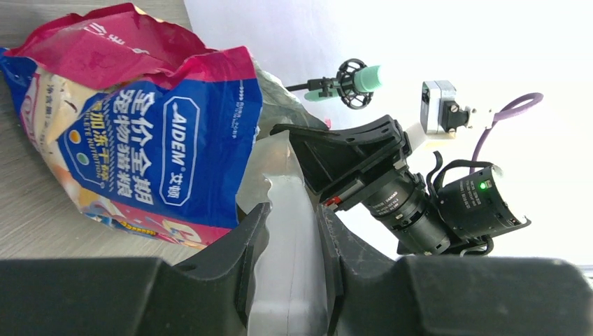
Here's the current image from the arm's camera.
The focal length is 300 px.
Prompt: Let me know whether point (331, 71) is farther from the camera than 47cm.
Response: yes

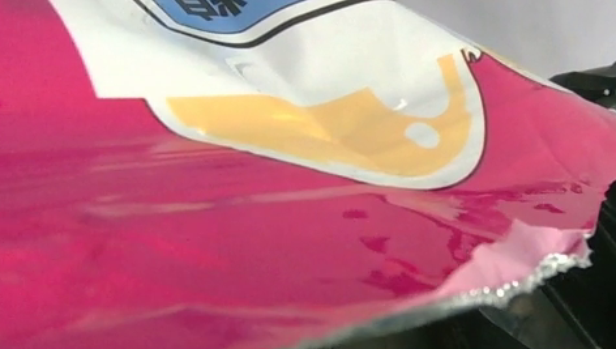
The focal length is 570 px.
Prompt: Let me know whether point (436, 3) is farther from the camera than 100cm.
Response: no

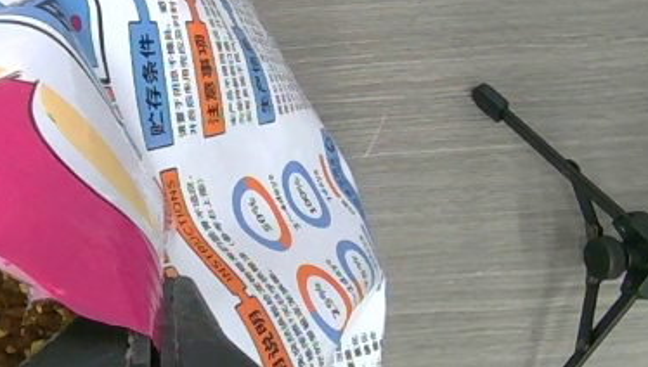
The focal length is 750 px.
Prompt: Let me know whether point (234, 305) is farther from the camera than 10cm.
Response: yes

